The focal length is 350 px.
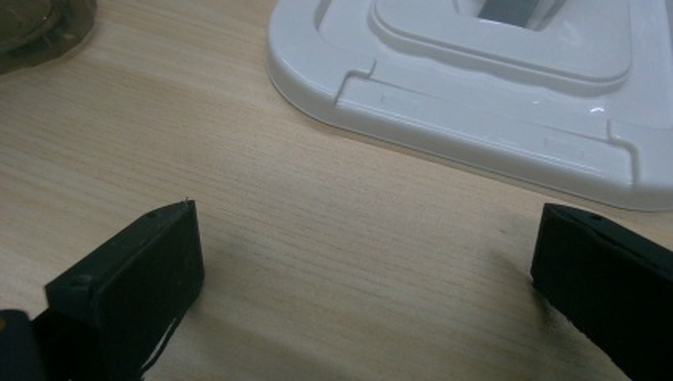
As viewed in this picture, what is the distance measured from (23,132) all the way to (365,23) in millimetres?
129

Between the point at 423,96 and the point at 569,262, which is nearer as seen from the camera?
the point at 569,262

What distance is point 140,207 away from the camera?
106mm

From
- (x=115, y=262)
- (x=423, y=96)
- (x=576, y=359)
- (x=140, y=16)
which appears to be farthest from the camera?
(x=140, y=16)

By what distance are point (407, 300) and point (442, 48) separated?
0.294ft

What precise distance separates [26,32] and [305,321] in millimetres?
154

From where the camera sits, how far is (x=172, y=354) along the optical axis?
8.7 centimetres

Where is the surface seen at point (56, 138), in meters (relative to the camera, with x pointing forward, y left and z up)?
(0.117, 0.096, 0.018)

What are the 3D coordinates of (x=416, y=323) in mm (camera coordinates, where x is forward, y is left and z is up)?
(92, -21, -35)

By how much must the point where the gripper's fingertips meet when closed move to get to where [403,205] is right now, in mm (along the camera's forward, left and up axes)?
(-5, -12, 2)

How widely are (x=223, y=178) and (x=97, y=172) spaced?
0.135 feet

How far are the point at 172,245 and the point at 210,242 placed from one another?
0.033 m

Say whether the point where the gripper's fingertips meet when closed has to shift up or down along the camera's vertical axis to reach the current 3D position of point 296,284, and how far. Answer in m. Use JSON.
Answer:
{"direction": "down", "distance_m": 0.020}

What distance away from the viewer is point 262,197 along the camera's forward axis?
108mm

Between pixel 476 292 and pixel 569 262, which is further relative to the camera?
pixel 476 292

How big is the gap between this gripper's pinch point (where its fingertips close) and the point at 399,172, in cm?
1.7

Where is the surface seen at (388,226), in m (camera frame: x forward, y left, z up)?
(0.104, -0.016, -0.011)

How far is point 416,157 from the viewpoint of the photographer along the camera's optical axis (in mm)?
116

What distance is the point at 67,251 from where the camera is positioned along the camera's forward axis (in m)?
0.099

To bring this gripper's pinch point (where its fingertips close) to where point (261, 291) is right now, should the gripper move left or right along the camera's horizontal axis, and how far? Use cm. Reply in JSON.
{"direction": "left", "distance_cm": 2.9}

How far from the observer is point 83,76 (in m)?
0.130

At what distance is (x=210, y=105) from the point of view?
4.92 inches

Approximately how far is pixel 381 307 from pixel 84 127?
116 millimetres

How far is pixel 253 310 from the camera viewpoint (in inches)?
3.64

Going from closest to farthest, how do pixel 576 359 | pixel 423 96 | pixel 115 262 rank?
pixel 115 262
pixel 576 359
pixel 423 96

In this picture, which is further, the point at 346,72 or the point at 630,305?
the point at 346,72

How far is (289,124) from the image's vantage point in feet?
0.399
